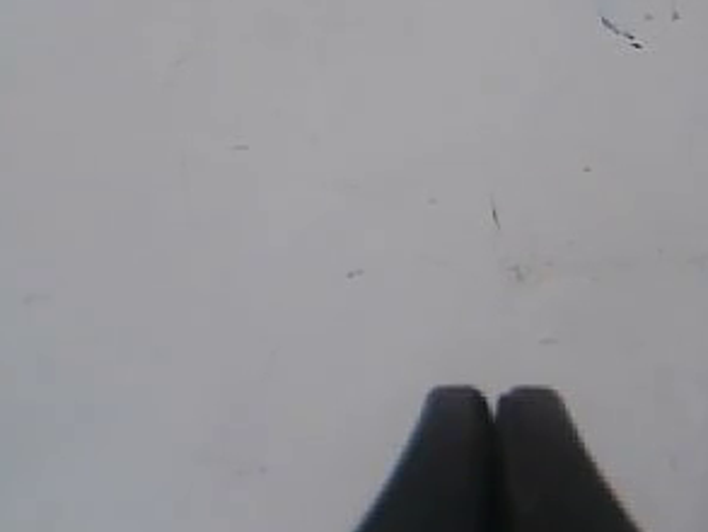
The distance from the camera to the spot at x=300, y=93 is 0.316 metres.
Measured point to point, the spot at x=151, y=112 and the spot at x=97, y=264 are 0.051 metres apart.
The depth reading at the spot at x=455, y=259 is 0.280 metres.
